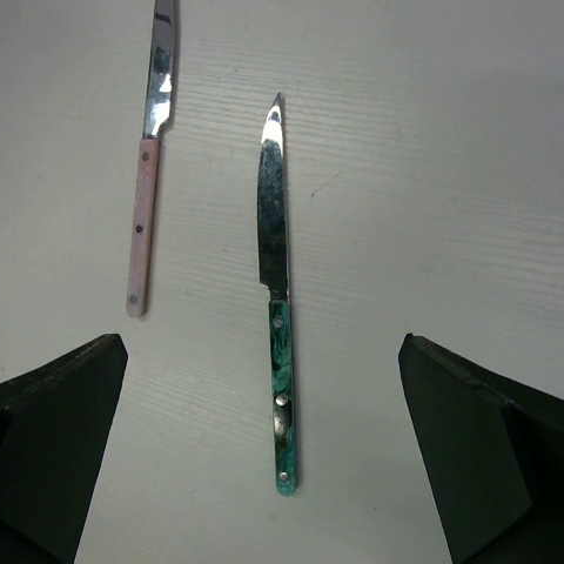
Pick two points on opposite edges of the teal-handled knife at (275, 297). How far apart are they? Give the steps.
Physical span ≈ 22.5 cm
Opposite edges: (268, 112), (283, 495)
Span in pixels = sqrt((283 - 268)^2 + (495 - 112)^2) = 383 px
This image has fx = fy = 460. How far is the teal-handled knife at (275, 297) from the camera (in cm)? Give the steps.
Depth = focal length * physical span / span in pixels = 460 * 22.5 / 383 = 27.0 cm
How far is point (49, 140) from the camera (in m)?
0.33
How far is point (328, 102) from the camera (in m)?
0.26
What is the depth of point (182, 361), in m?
0.30
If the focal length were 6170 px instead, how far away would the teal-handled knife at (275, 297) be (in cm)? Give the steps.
Depth = focal length * physical span / span in pixels = 6170 * 22.5 / 383 = 362.5 cm
